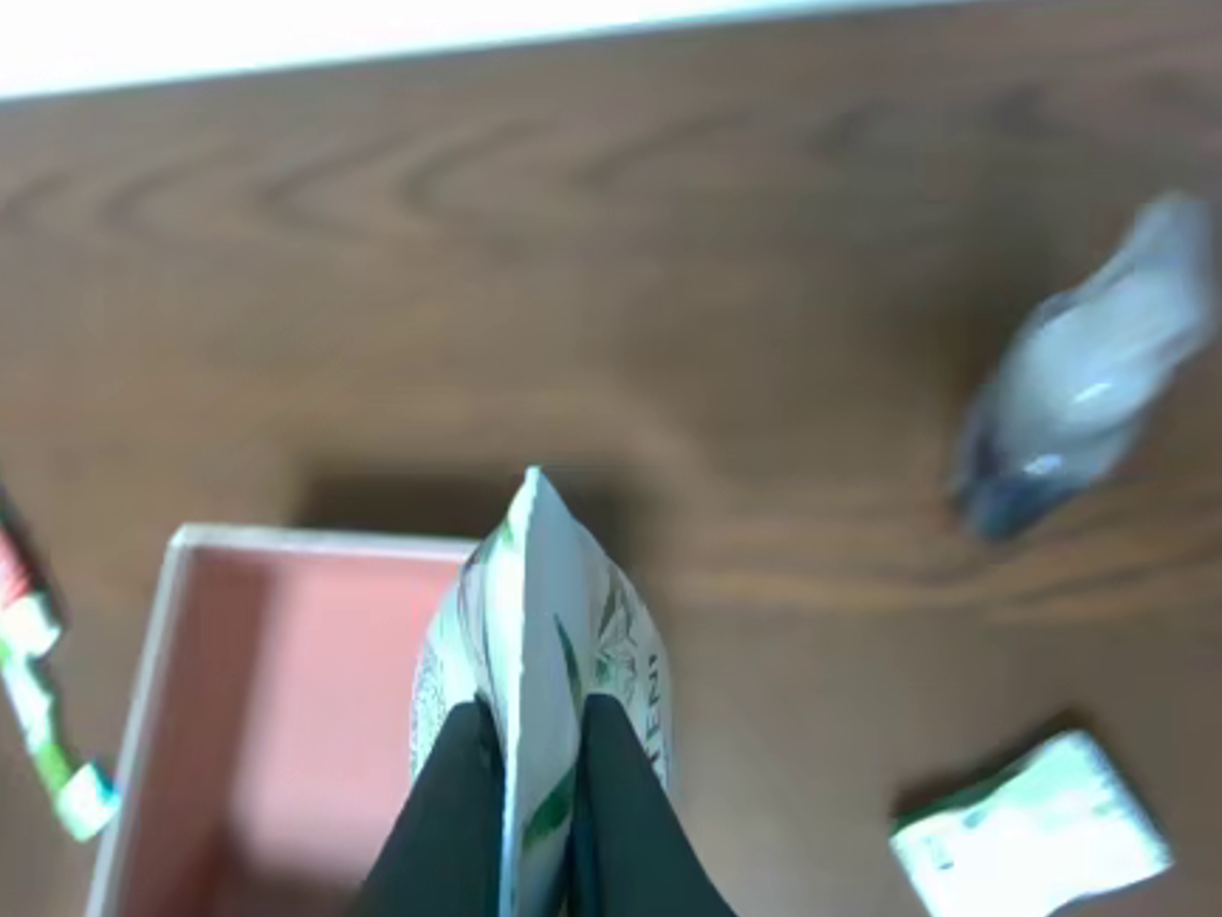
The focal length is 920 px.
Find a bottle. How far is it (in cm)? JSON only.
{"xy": [1107, 337], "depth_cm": 29.3}
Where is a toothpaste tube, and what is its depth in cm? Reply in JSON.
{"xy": [4, 605], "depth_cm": 50.0}
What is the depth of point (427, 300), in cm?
52.6
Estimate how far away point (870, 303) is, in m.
0.472
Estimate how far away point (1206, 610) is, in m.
0.397
